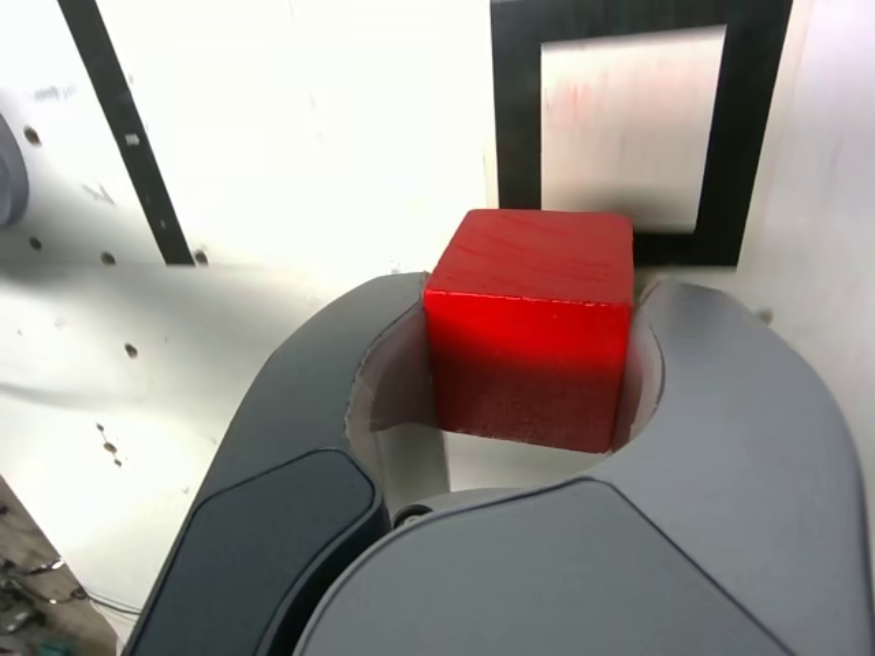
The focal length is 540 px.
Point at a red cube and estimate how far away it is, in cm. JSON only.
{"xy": [554, 324], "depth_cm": 10.1}
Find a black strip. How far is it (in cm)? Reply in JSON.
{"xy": [116, 101], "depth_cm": 25.2}
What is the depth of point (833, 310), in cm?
21.8
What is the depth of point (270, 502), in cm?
7.0
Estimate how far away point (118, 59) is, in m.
0.240
